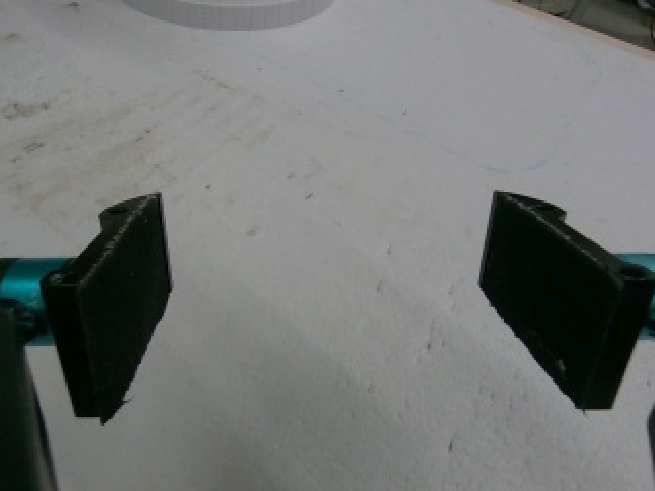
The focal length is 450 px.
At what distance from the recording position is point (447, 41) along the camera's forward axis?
0.31 metres

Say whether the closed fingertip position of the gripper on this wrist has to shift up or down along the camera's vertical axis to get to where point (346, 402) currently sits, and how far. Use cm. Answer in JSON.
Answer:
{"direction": "down", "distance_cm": 4.3}

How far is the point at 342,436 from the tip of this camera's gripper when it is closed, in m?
0.06

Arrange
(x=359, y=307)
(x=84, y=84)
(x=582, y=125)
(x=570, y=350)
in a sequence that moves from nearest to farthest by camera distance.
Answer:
(x=570, y=350), (x=359, y=307), (x=84, y=84), (x=582, y=125)

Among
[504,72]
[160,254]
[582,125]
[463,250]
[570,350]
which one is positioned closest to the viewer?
[570,350]

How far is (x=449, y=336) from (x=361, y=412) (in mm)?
44

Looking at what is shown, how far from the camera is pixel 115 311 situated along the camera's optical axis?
8.1cm

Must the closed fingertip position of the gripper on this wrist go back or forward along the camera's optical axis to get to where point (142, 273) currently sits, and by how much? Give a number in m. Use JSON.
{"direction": "back", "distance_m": 0.017}

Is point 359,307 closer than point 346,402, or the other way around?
point 346,402

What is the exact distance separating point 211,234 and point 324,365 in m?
0.07

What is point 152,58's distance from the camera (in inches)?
9.69

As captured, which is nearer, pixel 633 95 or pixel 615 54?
pixel 633 95

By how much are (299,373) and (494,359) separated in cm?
6.8

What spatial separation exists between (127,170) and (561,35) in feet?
1.06

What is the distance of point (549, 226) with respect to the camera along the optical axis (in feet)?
0.30

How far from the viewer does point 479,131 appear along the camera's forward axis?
0.804 feet

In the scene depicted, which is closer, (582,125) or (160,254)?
(160,254)

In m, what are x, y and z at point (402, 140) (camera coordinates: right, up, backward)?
(0.037, 0.054, -0.231)

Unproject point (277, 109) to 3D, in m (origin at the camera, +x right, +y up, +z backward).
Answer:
(-0.027, 0.071, -0.232)

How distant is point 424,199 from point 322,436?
0.12 meters

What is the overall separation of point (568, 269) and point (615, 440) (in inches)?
3.72

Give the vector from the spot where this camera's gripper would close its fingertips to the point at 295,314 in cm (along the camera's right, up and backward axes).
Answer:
(-1.1, -1.8, -4.4)

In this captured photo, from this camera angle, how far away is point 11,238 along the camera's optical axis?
0.16 m

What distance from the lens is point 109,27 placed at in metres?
0.26

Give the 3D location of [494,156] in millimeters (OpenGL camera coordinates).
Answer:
(84, 45, -233)

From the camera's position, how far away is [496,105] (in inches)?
10.45

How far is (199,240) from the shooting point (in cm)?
17.0
